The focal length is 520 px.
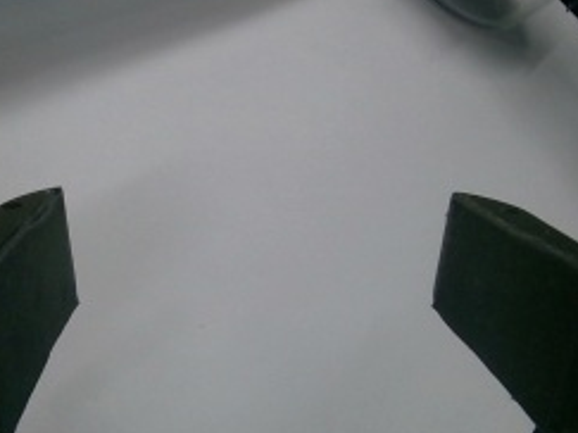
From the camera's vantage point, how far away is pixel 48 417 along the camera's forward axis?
14.8cm

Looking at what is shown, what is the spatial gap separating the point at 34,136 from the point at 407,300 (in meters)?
0.179

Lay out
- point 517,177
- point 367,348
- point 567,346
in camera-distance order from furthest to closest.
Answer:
1. point 517,177
2. point 367,348
3. point 567,346

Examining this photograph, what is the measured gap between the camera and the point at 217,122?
0.240 meters

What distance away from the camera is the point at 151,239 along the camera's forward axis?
196 millimetres

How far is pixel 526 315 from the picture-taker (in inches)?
3.50

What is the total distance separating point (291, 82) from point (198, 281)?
130 millimetres

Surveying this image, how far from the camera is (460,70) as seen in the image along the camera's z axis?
1.203ft

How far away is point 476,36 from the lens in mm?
400

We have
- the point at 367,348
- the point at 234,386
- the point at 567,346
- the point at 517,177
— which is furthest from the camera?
the point at 517,177

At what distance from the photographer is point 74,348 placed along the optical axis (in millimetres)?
162

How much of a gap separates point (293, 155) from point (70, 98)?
0.107 m

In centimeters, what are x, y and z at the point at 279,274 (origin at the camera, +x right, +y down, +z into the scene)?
(-0.5, 2.5, 21.9)

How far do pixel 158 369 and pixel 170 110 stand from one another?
11.6cm

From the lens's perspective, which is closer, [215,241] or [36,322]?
[36,322]

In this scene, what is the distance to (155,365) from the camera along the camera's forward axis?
0.571 feet

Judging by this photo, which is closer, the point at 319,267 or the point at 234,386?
the point at 234,386

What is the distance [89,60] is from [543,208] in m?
0.278

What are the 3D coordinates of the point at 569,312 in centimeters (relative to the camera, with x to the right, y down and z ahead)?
(4.1, 1.4, 8.1)

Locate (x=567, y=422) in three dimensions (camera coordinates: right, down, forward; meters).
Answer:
(0.042, 0.031, 0.083)

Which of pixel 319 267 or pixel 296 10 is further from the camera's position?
pixel 296 10

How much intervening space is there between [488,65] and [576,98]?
0.092 meters

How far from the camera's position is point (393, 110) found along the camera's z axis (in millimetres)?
311
